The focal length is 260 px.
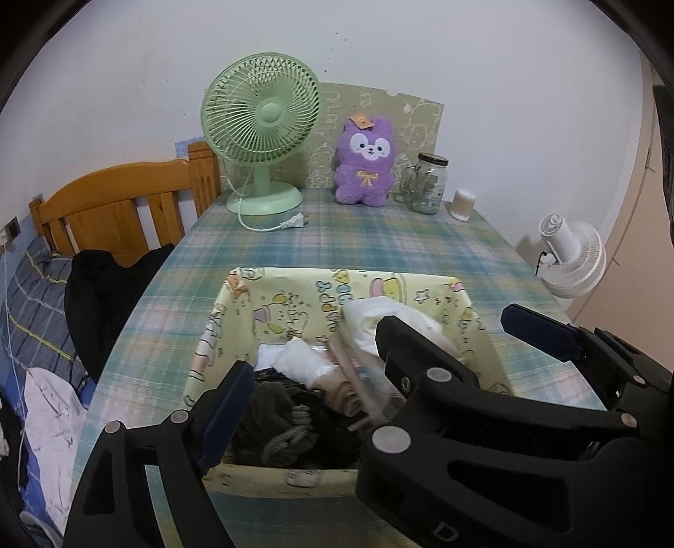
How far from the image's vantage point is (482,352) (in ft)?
0.539

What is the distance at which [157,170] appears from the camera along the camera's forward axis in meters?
0.509

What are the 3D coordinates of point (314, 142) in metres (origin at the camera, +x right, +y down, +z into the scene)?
(-0.063, -0.377, 0.563)

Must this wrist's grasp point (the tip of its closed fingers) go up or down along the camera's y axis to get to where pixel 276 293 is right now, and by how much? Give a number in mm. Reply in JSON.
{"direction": "up", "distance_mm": 36}

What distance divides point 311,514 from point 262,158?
507 mm

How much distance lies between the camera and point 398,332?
97 mm

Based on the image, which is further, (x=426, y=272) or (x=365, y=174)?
(x=365, y=174)

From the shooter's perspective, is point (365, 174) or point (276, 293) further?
point (365, 174)

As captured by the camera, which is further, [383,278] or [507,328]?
[383,278]

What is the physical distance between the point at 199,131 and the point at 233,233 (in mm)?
346

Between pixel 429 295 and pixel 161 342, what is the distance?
292mm

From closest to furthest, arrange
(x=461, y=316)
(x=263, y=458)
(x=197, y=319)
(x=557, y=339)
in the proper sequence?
(x=557, y=339) → (x=263, y=458) → (x=461, y=316) → (x=197, y=319)

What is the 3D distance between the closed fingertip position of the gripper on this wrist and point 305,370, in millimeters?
79

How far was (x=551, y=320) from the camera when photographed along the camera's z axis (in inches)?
4.17

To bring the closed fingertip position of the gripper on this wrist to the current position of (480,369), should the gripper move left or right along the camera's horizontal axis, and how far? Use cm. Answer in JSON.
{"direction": "right", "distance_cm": 10.2}

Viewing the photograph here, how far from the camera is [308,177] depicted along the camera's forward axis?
2.044ft

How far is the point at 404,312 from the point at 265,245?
306 mm

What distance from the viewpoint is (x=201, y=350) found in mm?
138

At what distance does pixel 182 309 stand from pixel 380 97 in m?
0.612

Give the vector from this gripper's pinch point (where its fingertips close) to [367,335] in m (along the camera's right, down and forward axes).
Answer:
(0.017, -0.010, 0.027)

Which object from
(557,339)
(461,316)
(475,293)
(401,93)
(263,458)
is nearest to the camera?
(557,339)

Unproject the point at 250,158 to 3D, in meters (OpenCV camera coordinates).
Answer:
(-0.160, -0.242, 0.397)

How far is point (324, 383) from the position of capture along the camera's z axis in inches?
7.13

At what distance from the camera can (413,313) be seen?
0.179 meters

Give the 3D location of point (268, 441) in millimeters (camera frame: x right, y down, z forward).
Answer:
(-43, 88, 134)

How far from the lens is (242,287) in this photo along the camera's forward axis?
0.197 metres

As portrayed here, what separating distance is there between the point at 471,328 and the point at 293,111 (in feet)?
1.393
